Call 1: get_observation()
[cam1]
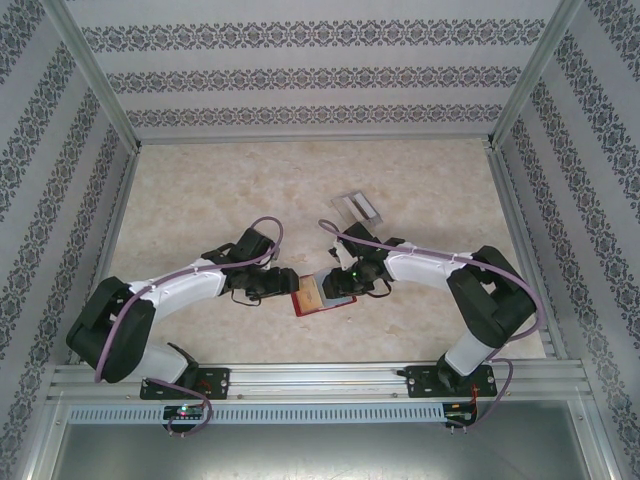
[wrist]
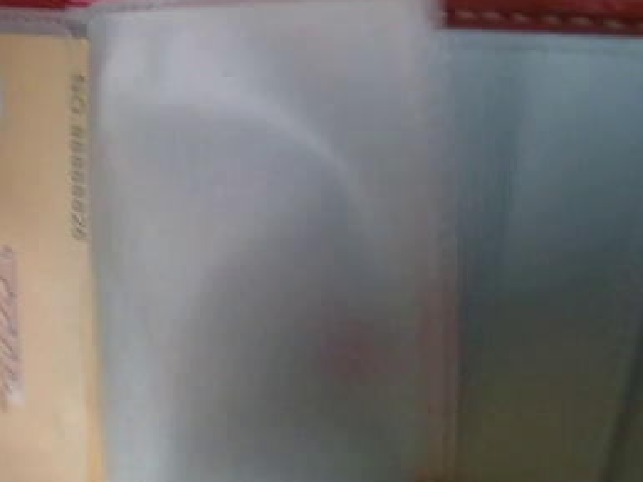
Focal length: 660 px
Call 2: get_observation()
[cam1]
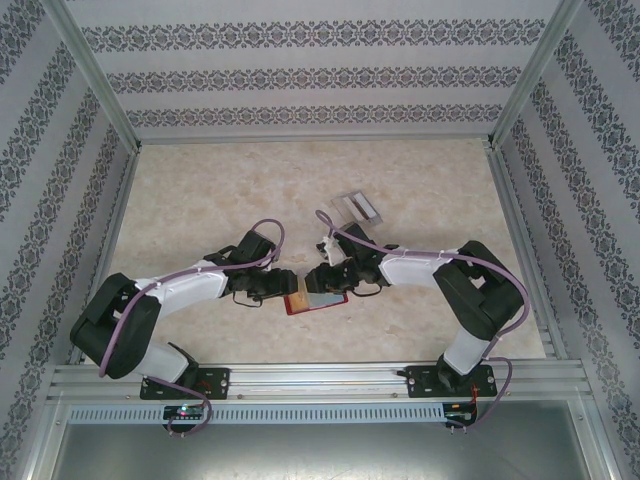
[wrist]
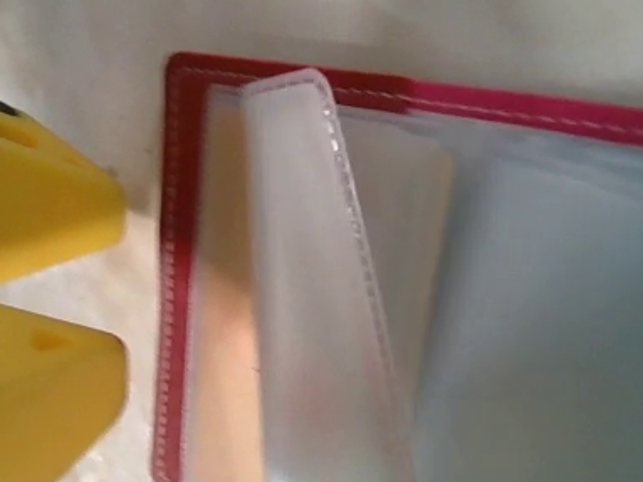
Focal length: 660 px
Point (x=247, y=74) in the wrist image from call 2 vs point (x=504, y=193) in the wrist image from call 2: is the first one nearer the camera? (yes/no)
No.
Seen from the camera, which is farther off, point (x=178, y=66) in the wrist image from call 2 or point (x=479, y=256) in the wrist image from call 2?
My answer is point (x=178, y=66) in the wrist image from call 2.
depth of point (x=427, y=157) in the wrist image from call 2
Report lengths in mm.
The camera is 107mm from point (x=427, y=157) in the wrist image from call 2.
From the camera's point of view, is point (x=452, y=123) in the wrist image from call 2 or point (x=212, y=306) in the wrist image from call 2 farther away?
Probably point (x=212, y=306) in the wrist image from call 2.
